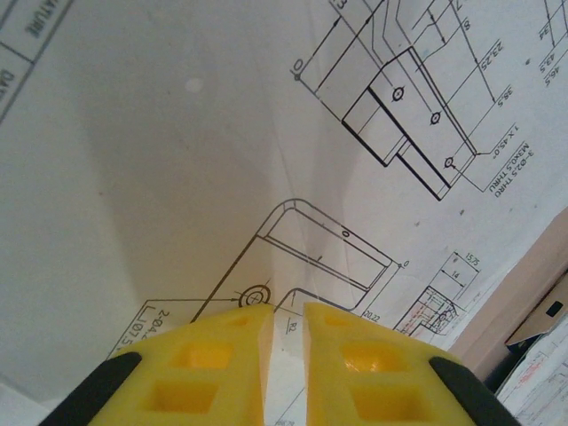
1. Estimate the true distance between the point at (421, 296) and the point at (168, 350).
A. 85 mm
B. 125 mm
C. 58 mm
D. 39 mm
A. 85 mm
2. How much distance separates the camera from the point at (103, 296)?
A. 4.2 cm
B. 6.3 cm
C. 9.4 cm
B. 6.3 cm
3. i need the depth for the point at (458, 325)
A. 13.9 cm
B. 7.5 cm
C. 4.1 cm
A. 13.9 cm
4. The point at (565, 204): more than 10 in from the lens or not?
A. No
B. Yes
A. No
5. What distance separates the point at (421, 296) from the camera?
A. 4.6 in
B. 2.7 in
A. 4.6 in
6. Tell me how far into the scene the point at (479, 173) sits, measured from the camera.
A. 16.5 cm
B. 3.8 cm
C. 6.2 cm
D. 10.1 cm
D. 10.1 cm
